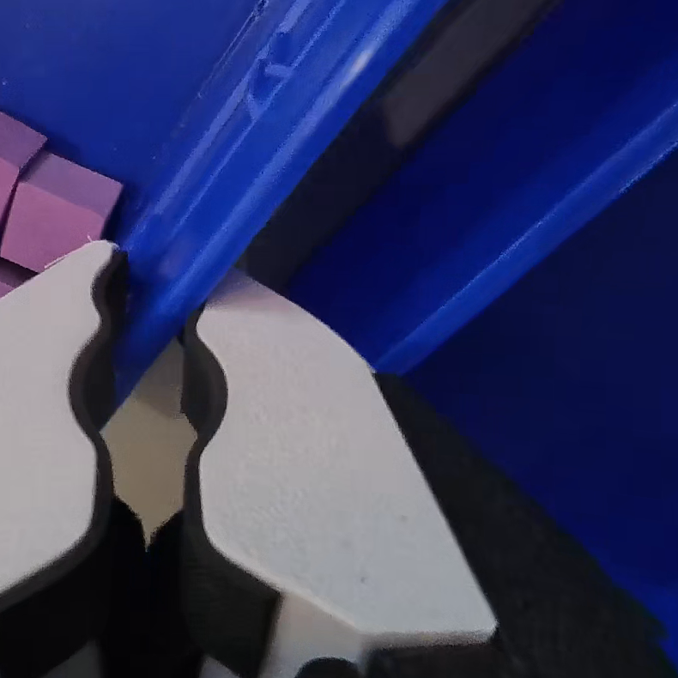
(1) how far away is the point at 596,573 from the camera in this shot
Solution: approx. 7.9 centimeters
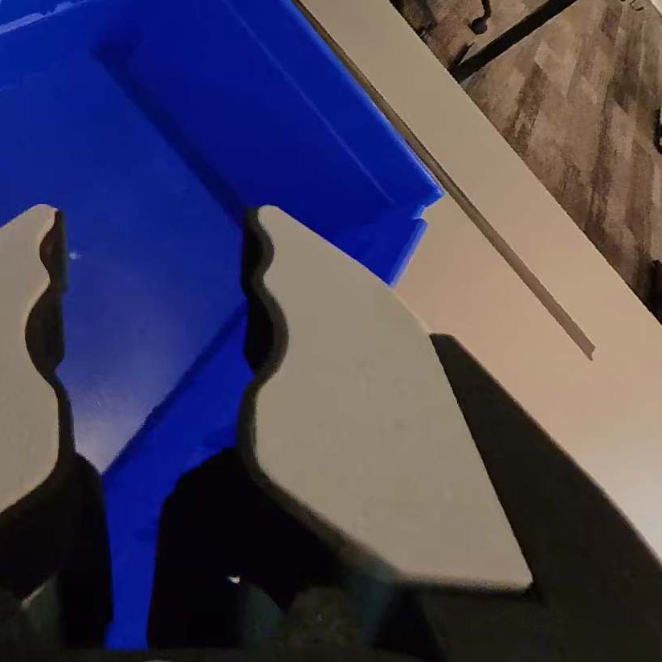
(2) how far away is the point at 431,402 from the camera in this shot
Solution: approx. 9.0 centimeters
